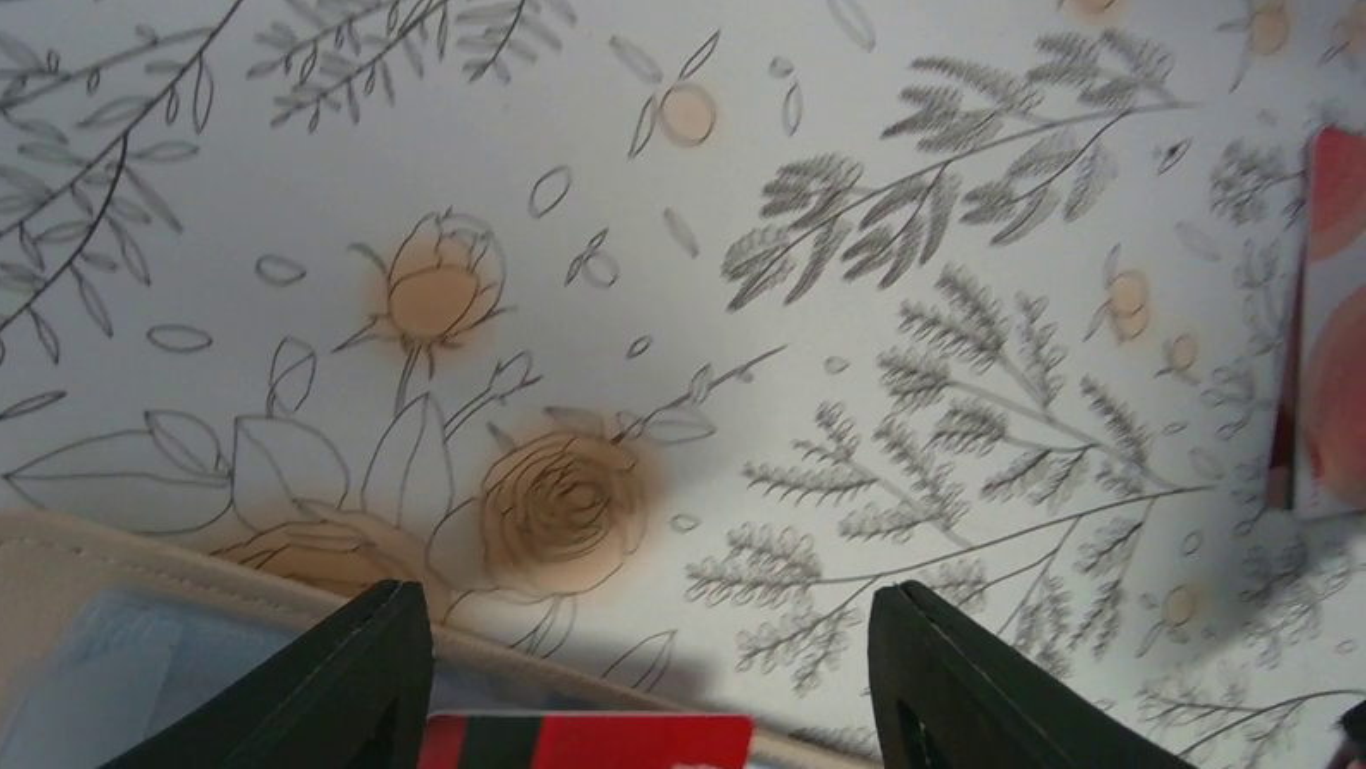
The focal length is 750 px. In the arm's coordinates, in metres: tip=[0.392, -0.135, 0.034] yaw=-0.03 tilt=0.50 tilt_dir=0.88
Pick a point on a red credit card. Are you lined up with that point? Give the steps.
Red credit card: at (589, 733)
Where the gripper would land: (604, 564)
Gap right in the image ~ -0.006 m
Gap up in the image ~ -0.020 m
Image right, in the arm's axes = (cos(yaw), sin(yaw)) = (cos(-0.03), sin(-0.03)) = (1.000, -0.030)
Image up, in the arm's axes = (-sin(yaw), cos(yaw)) = (0.030, 1.000)
Move = gap right * image right + gap up * image up = -0.006 * (1.000, -0.030) + (-0.020) * (0.030, 1.000) = (-0.007, -0.020) m
Target = tip + move = (0.392, -0.135) + (-0.007, -0.020) = (0.385, -0.155) m
Length of the move = sqrt((-0.007)**2 + (-0.020)**2) = 0.021 m
Lined up (within 0.02 m)? 0.021 >= 0.02, so no
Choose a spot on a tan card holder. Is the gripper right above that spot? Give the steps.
Tan card holder: at (42, 561)
Where the gripper would land: (604, 564)
Gap right in the image ~ -0.075 m
Gap up in the image ~ 0.009 m
Image right, in the arm's axes = (cos(yaw), sin(yaw)) = (cos(-0.03), sin(-0.03)) = (1.000, -0.030)
Image up, in the arm's axes = (-sin(yaw), cos(yaw)) = (0.030, 1.000)
Move = gap right * image right + gap up * image up = -0.075 * (1.000, -0.030) + 0.009 * (0.030, 1.000) = (-0.075, 0.011) m
Target = tip + move = (0.392, -0.135) + (-0.075, 0.011) = (0.317, -0.124) m
Length of the move = sqrt((-0.075)**2 + 0.011**2) = 0.076 m
Lined up (within 0.02 m)? 0.076 >= 0.02, so no
